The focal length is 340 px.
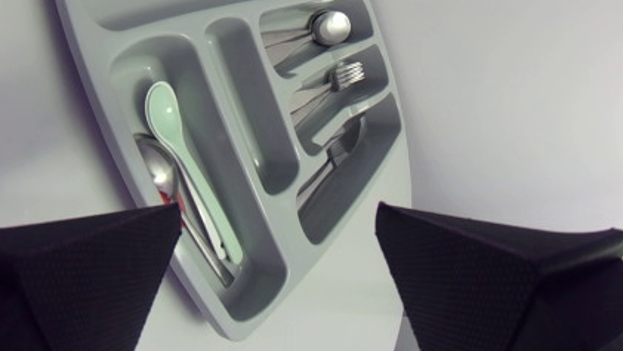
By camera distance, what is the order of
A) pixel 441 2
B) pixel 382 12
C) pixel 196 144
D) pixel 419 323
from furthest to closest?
pixel 382 12 → pixel 441 2 → pixel 196 144 → pixel 419 323

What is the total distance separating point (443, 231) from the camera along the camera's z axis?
0.255ft

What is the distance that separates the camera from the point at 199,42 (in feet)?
0.584

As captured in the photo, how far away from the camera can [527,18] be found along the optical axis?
18.73 inches

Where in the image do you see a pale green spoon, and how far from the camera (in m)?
(166, 119), 0.191 m

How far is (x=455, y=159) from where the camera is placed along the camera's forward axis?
2.267 ft

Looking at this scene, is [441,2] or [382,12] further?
[382,12]

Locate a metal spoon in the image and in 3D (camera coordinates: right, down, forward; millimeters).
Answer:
(326,27), at (19, -169, 361)

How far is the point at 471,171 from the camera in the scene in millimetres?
687

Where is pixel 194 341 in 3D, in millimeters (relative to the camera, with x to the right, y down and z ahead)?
(-79, 121, 210)

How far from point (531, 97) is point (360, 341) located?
0.533 metres

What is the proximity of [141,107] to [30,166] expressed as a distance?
79 mm

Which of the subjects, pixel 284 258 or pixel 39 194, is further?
pixel 284 258

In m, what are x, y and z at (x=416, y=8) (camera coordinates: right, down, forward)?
(0.207, -0.309, 0.561)

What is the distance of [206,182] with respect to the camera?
217 millimetres

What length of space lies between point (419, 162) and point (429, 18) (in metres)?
0.315

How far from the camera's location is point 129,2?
174mm

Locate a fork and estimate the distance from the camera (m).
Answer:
(349,76), 0.409 m

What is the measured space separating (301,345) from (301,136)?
21.3 centimetres

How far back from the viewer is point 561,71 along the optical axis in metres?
0.492
